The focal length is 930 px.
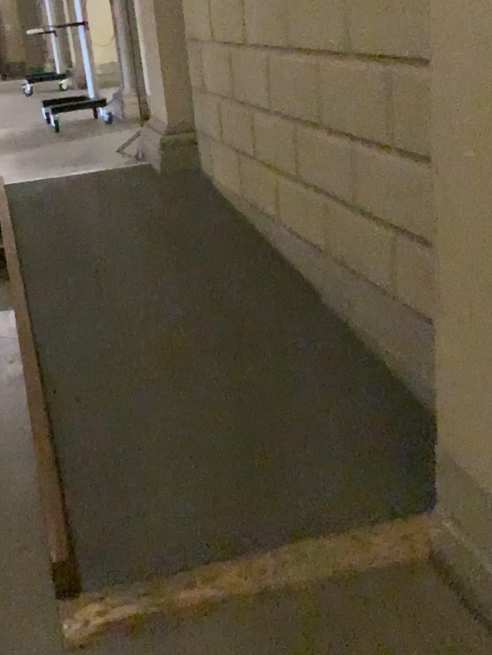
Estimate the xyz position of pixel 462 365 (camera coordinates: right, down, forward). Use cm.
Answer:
(47, 8, 206)

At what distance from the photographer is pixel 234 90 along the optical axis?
4.70 metres

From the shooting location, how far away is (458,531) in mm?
2226

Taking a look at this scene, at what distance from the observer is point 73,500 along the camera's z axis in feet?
8.94

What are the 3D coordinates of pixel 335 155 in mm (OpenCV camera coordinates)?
(337, -648, 3521)

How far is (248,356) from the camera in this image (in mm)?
3501

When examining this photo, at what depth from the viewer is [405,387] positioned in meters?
3.17

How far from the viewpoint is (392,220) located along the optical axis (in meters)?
3.14

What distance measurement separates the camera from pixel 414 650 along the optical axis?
2090 mm

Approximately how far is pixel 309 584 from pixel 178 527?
1.45 feet

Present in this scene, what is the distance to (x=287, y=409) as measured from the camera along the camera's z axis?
10.3 ft

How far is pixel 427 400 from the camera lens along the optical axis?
303cm

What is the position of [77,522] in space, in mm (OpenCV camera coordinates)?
(-482, 559, 2629)

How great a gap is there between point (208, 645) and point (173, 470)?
766 millimetres
